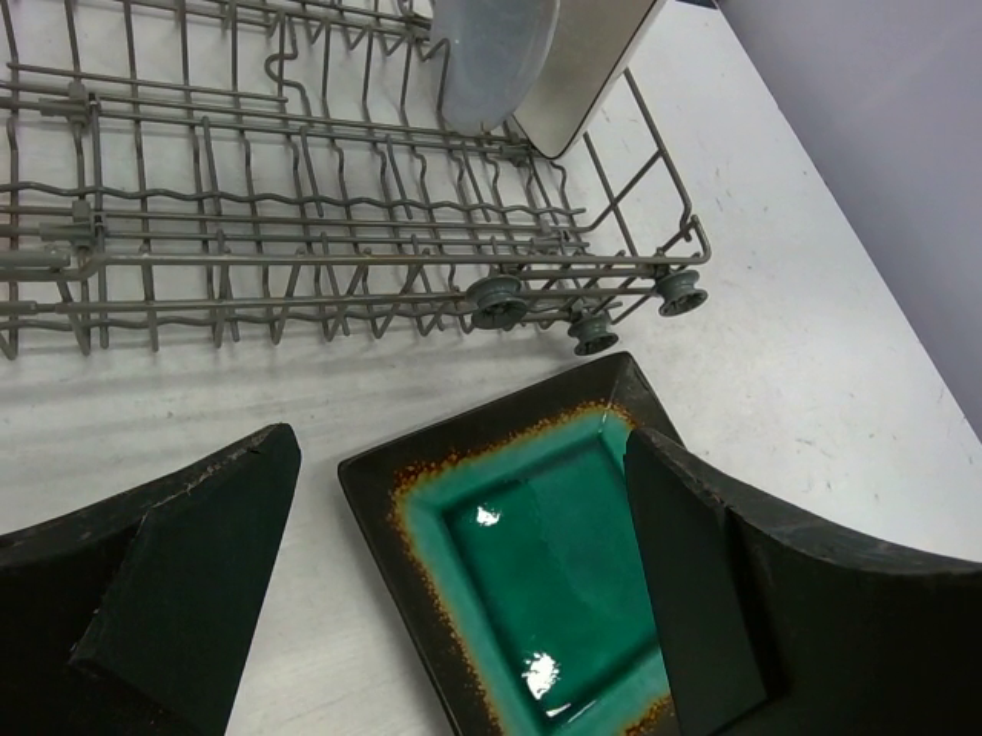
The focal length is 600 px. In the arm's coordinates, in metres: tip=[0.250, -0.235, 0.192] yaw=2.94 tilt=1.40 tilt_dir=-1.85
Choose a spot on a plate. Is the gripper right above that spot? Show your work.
Plate: pixel (493, 514)
Spot straight below the gripper: (318, 568)
Error right in the picture ≈ 0.086 m
Error up in the picture ≈ 0.033 m
Picture right, in the arm's axes = (cos(yaw), sin(yaw)) = (cos(2.94), sin(2.94)) = (-0.980, 0.200)
Picture up, in the arm's axes = (-sin(yaw), cos(yaw)) = (-0.200, -0.980)
Move = error right × picture right + error up × picture up = 0.086 × (-0.980, 0.200) + 0.033 × (-0.200, -0.980) = (-0.091, -0.015) m
Goal = tip + move = (0.250, -0.235) + (-0.091, -0.015) = (0.159, -0.250) m
Length of the move = √((-0.091)² + (-0.015)²) = 0.092 m
Lined up (within 0.02 m)? 0.092 ≥ 0.02, so no
